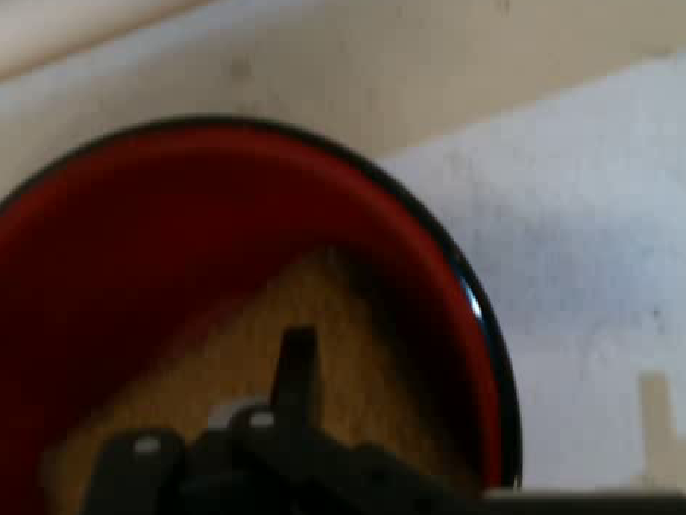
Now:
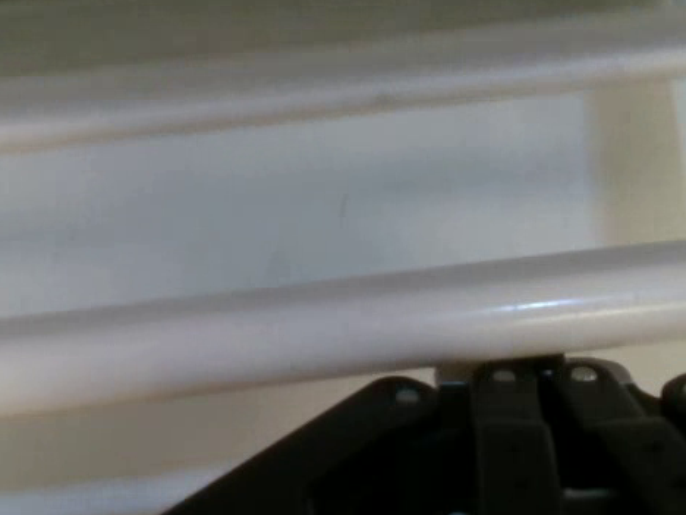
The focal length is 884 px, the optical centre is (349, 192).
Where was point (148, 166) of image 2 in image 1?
out of view
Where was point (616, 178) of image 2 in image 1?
out of view
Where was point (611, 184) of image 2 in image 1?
out of view
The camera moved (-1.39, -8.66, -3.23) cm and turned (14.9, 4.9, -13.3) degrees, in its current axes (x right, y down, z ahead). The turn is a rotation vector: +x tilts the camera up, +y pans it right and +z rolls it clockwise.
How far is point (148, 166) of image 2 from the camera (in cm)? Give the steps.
In image 1: out of view, so can't triangulate
Depth: about 37.1 cm
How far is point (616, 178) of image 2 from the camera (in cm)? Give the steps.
In image 1: out of view, so can't triangulate
Depth: about 35.6 cm
